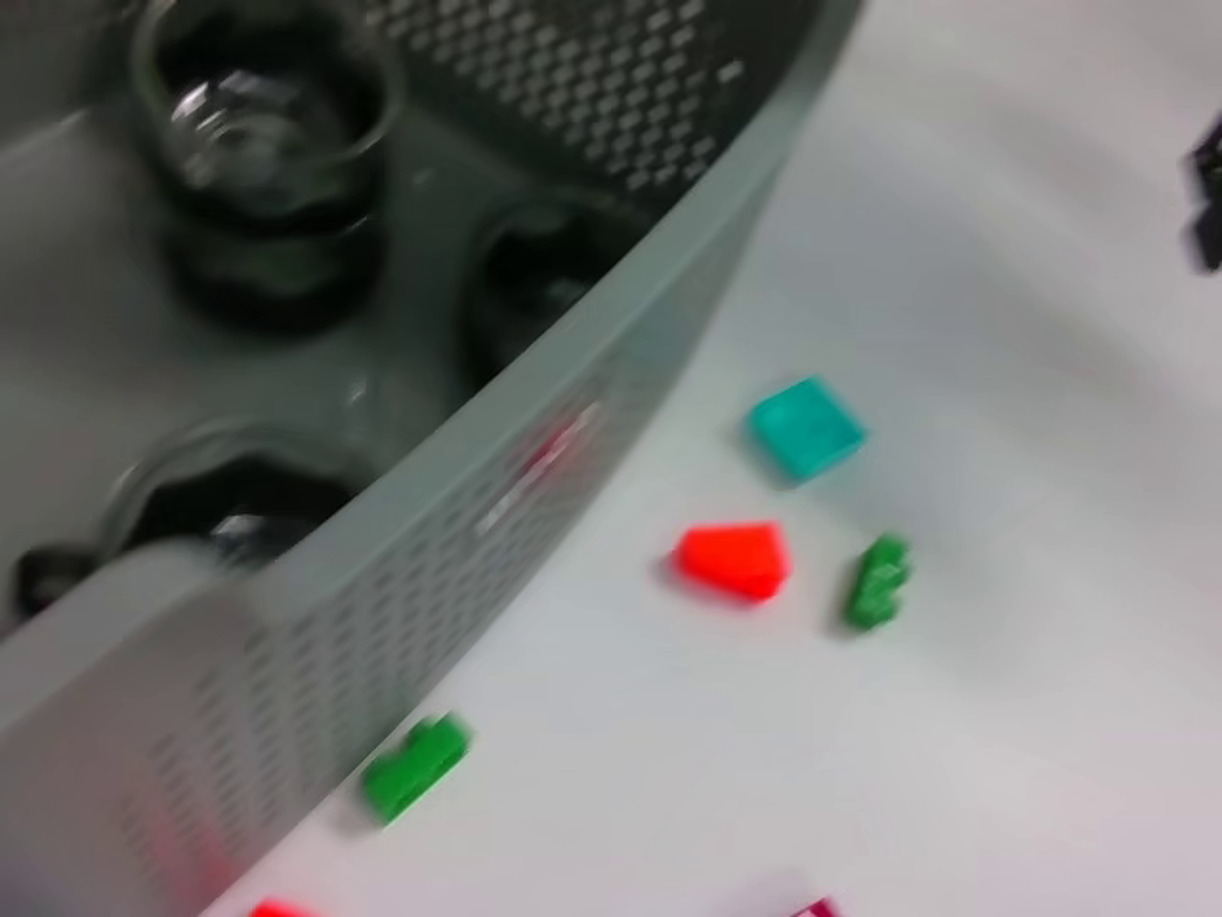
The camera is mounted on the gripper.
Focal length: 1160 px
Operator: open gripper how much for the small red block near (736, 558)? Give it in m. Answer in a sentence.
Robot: The physical width of the small red block near (736, 558) comes out to 0.022 m.
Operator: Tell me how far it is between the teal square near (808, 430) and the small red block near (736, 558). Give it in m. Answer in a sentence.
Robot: A string stretched from the teal square near (808, 430) to the small red block near (736, 558) would measure 0.067 m.
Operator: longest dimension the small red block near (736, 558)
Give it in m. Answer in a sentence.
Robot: Judging from the image, the small red block near (736, 558) is about 0.036 m long.
